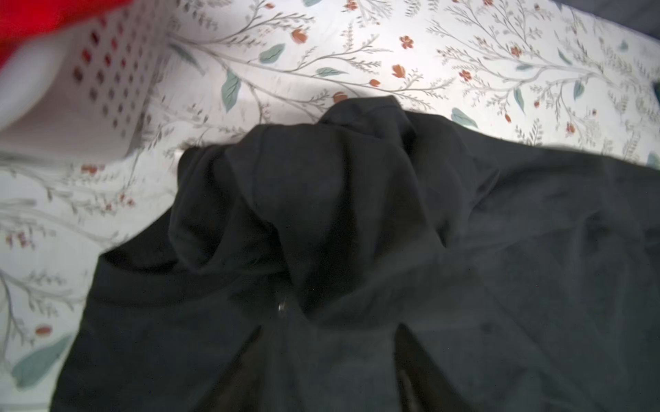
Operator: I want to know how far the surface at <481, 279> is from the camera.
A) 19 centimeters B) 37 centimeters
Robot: A)
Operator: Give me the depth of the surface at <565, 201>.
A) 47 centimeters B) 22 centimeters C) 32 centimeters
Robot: B)
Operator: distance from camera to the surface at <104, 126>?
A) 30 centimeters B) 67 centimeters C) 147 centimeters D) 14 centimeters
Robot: D)
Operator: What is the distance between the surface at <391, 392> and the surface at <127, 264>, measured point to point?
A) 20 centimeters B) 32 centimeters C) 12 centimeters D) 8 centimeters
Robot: A)
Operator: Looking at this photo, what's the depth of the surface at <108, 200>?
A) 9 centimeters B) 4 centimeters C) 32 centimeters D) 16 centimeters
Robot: D)
